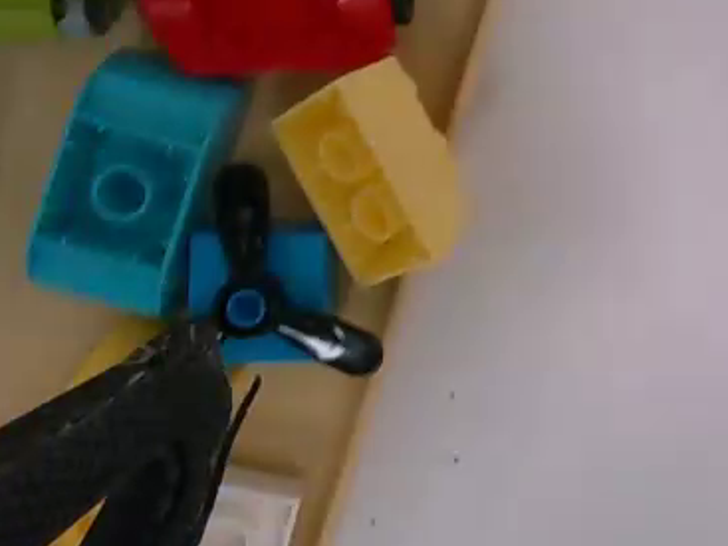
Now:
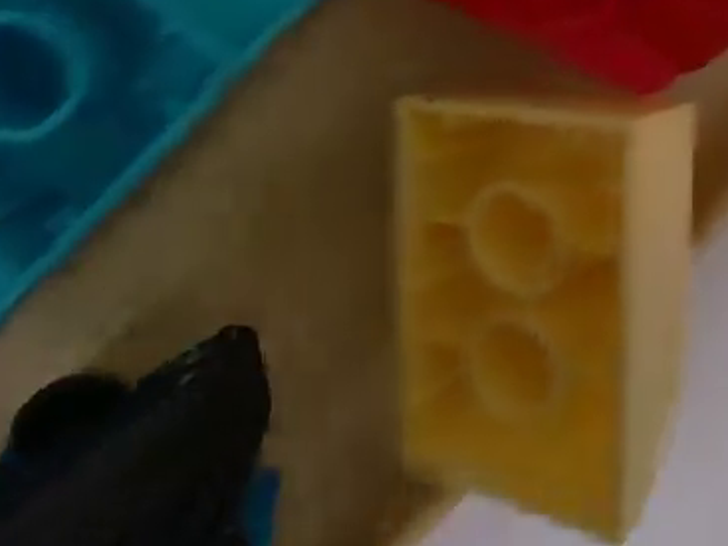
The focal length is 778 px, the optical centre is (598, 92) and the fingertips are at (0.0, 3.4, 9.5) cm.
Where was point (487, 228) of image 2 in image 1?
[331, 160]
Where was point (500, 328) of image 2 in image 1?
[360, 202]
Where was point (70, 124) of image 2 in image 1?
[154, 201]
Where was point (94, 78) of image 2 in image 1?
[154, 179]
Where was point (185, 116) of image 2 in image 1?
[191, 182]
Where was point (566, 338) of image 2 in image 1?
[379, 189]
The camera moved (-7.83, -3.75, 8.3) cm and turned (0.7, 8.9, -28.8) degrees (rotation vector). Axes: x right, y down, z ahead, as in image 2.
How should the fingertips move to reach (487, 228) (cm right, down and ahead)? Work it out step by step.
In image 1: (331, 160)
Lens distortion: small
With the camera's turn undone = (331, 160) rotated by (-0.7, -8.9, 28.8) degrees = (190, -4)
Parallax in x = 190 - 487 = -297 px
Pixels from centre = 190 - 598 = -408 px
Depth = (focal length × move right - pixels from centre × move ahead) / parallax = (778 × (-7.83) - (-408) × 8.3) / (-297) = (-6091.74 - (-3386.4)) / (-297) = -2705.34 / (-297) = 9.1 cm
Right of the camera = (x - centre x) × depth / focal length = (487 - 598) × 9.1 / 778 = -1.3 cm
Down from the camera = (y - centre y) × depth / focal length = (228 - 92) × 9.1 / 778 = 1.6 cm
From the fingertips = (right, down, depth) - fingertips = (-1.3, 1.6, 9.1) - (0.0, 3.4, 9.5) = (-1.3, -1.8, -0.4) cm
Would the fingertips close on that exact spot? no
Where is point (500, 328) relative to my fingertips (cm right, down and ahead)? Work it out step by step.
In image 1: (360, 202)
Lens distortion: small
With the camera's turn undone = (360, 202) rotated by (-0.7, -8.9, 28.8) degrees = (196, 51)
Parallax in x = 196 - 500 = -304 px
Pixels from centre = 196 - 598 = -402 px
Depth = (focal length × move right - pixels from centre × move ahead) / parallax = (778 × (-7.83) - (-402) × 8.3) / (-304) = (-6091.74 - (-3336.6)) / (-304) = -2755.14 / (-304) = 9.1 cm
Right of the camera = (x - centre x) × depth / focal length = (500 - 598) × 9.1 / 778 = -1.1 cm
Down from the camera = (y - centre y) × depth / focal length = (328 - 92) × 9.1 / 778 = 2.8 cm
From the fingertips = (right, down, depth) - fingertips = (-1.1, 2.8, 9.1) - (0.0, 3.4, 9.5) = (-1.1, -0.6, -0.4) cm
Would the fingertips close on that exact spot? yes
